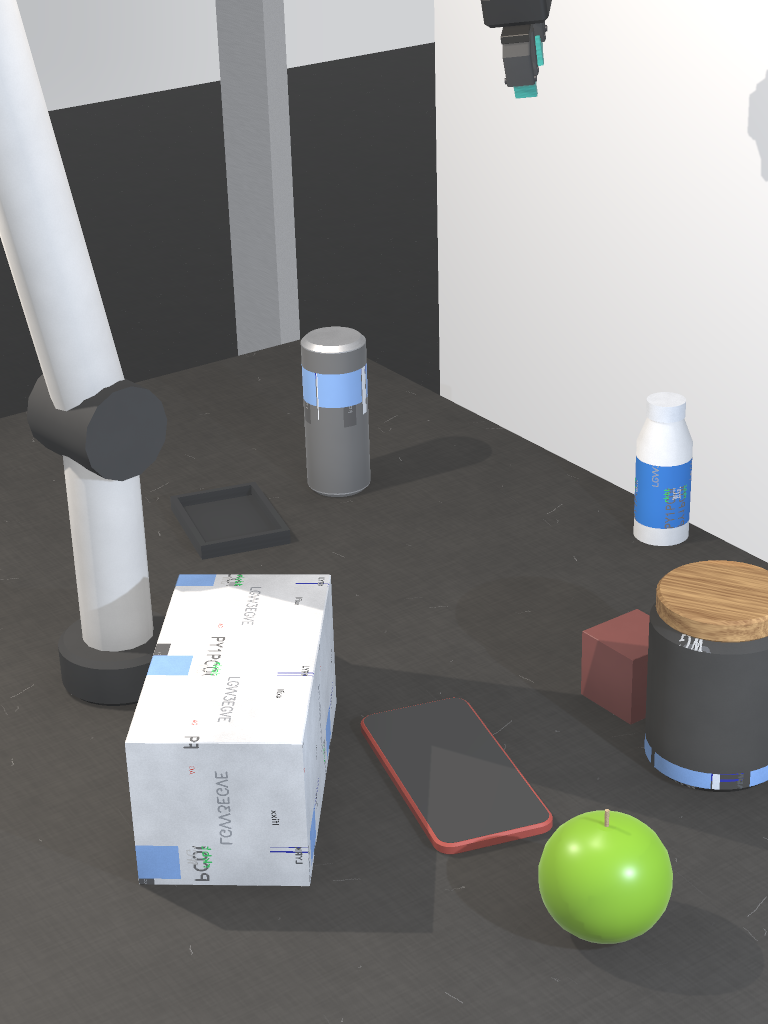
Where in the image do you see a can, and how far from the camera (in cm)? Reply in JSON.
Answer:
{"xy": [336, 411], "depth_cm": 155.5}

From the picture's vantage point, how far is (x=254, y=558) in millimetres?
1496

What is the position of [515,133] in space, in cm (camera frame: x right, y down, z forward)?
(12.6, -36.4, 184.1)

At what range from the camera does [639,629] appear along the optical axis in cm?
127.9

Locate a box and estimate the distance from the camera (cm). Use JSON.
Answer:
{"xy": [234, 732], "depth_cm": 108.5}

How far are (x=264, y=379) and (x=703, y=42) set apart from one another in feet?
1.709

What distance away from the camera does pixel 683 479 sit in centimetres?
147.6

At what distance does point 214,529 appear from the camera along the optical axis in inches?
60.53

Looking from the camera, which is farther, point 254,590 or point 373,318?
point 373,318

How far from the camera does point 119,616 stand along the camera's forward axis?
1.290 meters

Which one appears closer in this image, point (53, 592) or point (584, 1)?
point (53, 592)

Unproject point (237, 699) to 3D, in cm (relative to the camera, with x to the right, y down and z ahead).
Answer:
(-8.6, 10.9, 111.7)

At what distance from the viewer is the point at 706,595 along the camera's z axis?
116.8 cm

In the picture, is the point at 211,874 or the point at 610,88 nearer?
the point at 211,874

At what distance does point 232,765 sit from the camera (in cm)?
108.3

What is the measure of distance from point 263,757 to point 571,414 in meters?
0.879

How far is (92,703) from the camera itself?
1.308 meters

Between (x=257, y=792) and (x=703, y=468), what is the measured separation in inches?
30.47

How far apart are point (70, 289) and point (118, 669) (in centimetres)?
26.7
